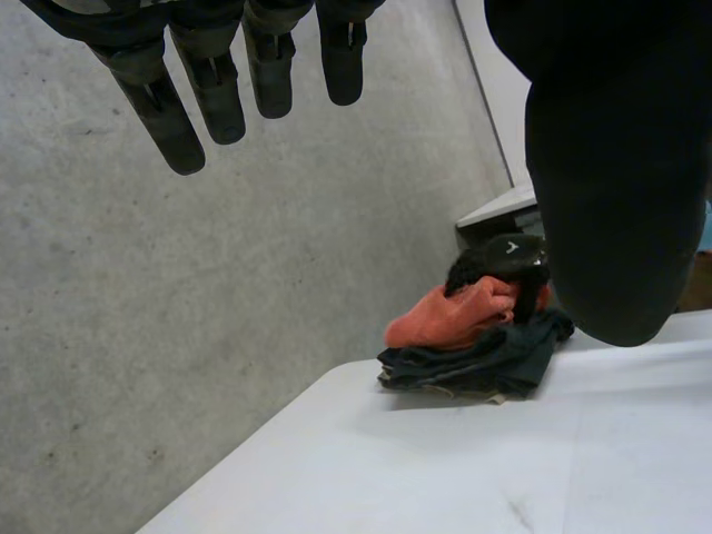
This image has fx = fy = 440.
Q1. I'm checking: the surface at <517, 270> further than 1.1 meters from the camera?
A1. No.

